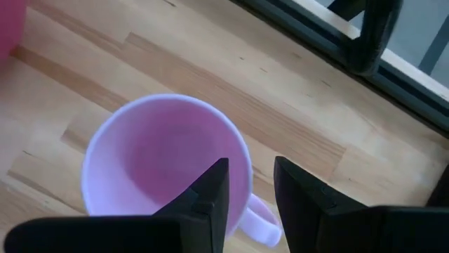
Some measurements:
Q1. How far forward until the jaws are level with the pink cup near x=128, y=167? Tell me briefly.
A1. Still 3.5cm.

Q2. In which direction and by how much should the end effector translate sideways to align with the black frame rail? Answer in a sentence.
A2. It comes to 9.5cm to the right.

Q3. how do i move the hand so it points straight at the pink cup near x=128, y=167, left/right and up/down
Answer in a sentence.
A3. Translate 7.7cm to the left and 2.2cm down.

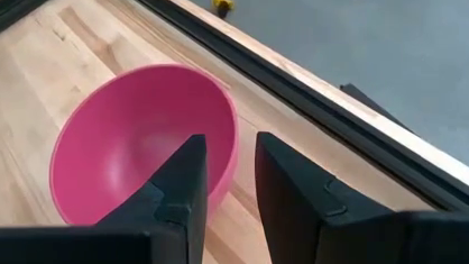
Q4. How far forward until the jaws are level with the black frame rail? Tell me briefly.
A4. Still 11.2cm.

Q5. In which direction and by how much should the end effector translate sideways to align with the dark pink bowl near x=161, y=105? Answer in a sentence.
A5. It comes to 4.2cm to the left.

Q6. how do i move the hand so it points straight at the black frame rail, left/right and up/down
Answer in a sentence.
A6. Translate 16.7cm to the right and 10.4cm down.

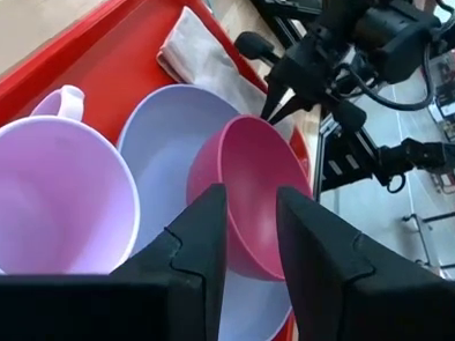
Q7. How far forward until the jaws are level with the bowl near x=245, y=160? Tell me briefly.
A7. Still 26.2cm.

Q8. In which direction and by how much should the end effector translate sideways to align with the pink cup near x=31, y=210? Answer in a sentence.
A8. It comes to 13.4cm to the left.

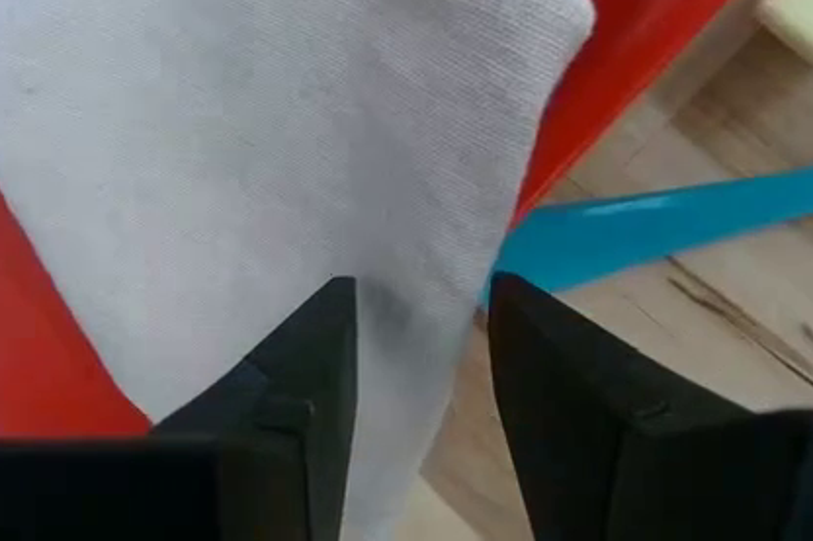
Q9. How far forward until the jaws are level with the cloth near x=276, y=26? Tell me briefly.
A9. Still 3.3cm.

Q10. In which direction and by how much should the end effector translate sideways to align with the cloth? Answer in a sentence.
A10. It comes to 2.7cm to the left.

